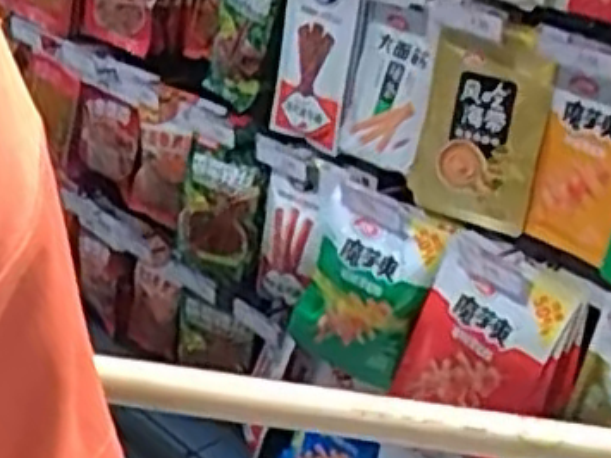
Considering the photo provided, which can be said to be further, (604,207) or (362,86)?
(362,86)

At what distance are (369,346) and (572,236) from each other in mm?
364

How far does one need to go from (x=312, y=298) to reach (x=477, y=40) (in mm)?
503

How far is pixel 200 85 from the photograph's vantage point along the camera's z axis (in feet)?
5.656

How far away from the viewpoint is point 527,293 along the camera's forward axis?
137.3 centimetres

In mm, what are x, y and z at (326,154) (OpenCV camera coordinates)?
(31, -112, 1530)

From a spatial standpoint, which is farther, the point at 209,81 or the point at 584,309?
the point at 209,81

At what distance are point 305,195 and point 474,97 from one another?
0.346 m

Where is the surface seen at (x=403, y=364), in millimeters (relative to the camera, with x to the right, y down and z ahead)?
(143, 197, 1496)

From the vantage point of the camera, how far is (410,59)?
141.6 centimetres

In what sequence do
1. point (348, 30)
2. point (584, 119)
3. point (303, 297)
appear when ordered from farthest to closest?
point (303, 297)
point (348, 30)
point (584, 119)

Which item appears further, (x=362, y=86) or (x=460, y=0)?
(x=362, y=86)

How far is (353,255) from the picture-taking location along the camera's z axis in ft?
5.004

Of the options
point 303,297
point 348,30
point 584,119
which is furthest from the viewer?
point 303,297

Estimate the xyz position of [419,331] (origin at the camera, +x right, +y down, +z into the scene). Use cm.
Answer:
(16.3, 14.7, 146.8)

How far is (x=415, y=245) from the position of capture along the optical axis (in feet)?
4.807

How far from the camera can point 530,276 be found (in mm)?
1379

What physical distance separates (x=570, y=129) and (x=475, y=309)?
0.923ft

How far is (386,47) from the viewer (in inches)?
56.74

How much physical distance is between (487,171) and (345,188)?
23.7 centimetres

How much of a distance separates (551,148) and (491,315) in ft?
0.799

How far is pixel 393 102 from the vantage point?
56.94 inches

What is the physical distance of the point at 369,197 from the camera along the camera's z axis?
1.490 metres
